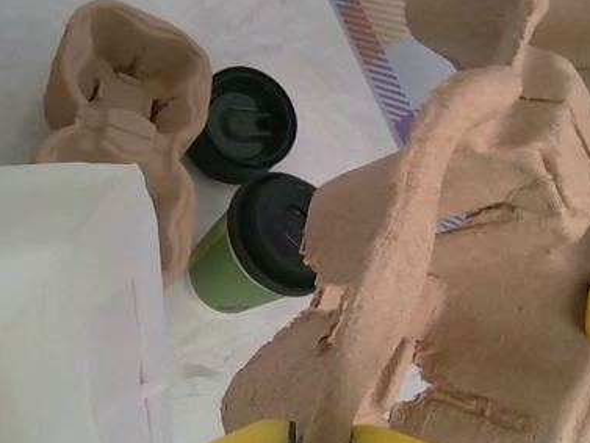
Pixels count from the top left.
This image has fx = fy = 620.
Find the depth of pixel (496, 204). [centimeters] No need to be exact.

Pixel (496, 204) lies at roughly 14 centimeters from the camera.

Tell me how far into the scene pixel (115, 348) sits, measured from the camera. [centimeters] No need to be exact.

Pixel (115, 348) is at a depth of 20 centimeters.

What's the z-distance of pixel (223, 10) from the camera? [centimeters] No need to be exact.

The camera is separated from pixel (223, 10) by 63 centimeters.

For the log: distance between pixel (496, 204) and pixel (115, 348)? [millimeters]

The vector from pixel (496, 204) to pixel (115, 348) has a length of 128 millimeters.

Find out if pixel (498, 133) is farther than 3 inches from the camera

Yep

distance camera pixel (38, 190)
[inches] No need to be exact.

Pixel (38, 190) is at a depth of 7 inches.

